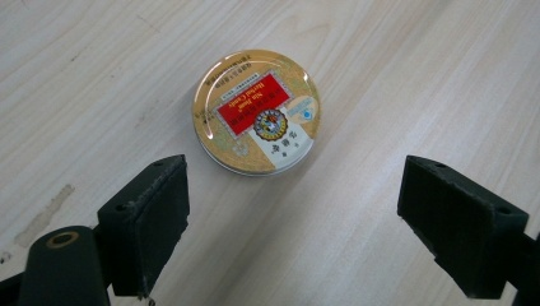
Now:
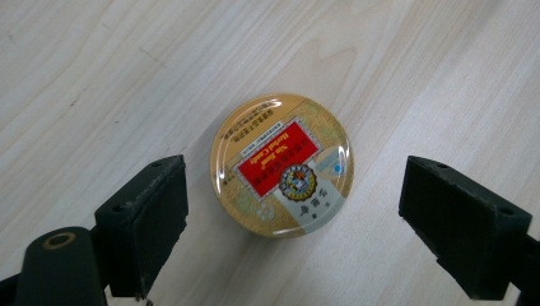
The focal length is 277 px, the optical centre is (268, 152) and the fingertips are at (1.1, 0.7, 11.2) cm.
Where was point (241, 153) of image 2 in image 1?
[221, 97]
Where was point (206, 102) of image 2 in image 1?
[194, 63]
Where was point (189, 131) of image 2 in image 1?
[177, 86]
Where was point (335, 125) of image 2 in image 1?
[305, 78]
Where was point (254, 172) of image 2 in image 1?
[231, 114]
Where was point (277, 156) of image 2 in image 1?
[253, 102]
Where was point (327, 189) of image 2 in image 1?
[297, 131]
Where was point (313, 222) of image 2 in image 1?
[283, 159]
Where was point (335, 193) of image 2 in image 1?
[304, 135]
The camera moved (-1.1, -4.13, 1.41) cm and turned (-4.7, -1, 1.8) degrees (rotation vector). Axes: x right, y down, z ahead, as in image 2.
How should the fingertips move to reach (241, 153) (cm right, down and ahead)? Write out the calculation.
In image 1: (221, 97)
Lens distortion: small
With the camera's turn undone = (221, 97) rotated by (4.7, 1, -1.8) degrees = (223, 75)
Shift in y = 75 − 153 = -78 px
Pixels from centre = 75 − 152 = -77 px
Depth = (focal length × move down − pixels from centre × move ahead) ÷ shift = (277 × (-4.13) − (-77) × 1.41) ÷ (-78) = (-1144.01 − (-108.57)) ÷ (-78) = -1035.44 ÷ (-78) = 13.3 cm
Right of the camera = (x − centre x) × depth ÷ focal length = (241 − 268) × 13.3 ÷ 277 = -1.3 cm
Down from the camera = (y − centre y) × depth ÷ focal length = (153 − 152) × 13.3 ÷ 277 = 0.0 cm
Offset = (right, down, depth) − fingertips = (-1.3, 0.0, 13.3) − (1.1, 0.7, 11.2) = (-2.4, -0.7, 2.1) cm
Between the fingers? no
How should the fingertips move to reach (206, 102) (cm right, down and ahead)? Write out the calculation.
In image 1: (194, 63)
Lens distortion: small
With the camera's turn undone = (194, 63) rotated by (4.7, 1, -1.8) degrees = (194, 40)
Shift in y = 40 − 102 = -62 px
Pixels from centre = 40 − 152 = -112 px
Depth = (focal length × move down − pixels from centre × move ahead) ÷ shift = (277 × (-4.13) − (-112) × 1.41) ÷ (-62) = (-1144.01 − (-157.92)) ÷ (-62) = -986.09 ÷ (-62) = 15.9 cm
Right of the camera = (x − centre x) × depth ÷ focal length = (206 − 268) × 15.9 ÷ 277 = -3.6 cm
Down from the camera = (y − centre y) × depth ÷ focal length = (102 − 152) × 15.9 ÷ 277 = -2.9 cm
Offset = (right, down, depth) − fingertips = (-3.6, -2.9, 15.9) − (1.1, 0.7, 11.2) = (-4.7, -3.6, 4.7) cm
Between the fingers? no
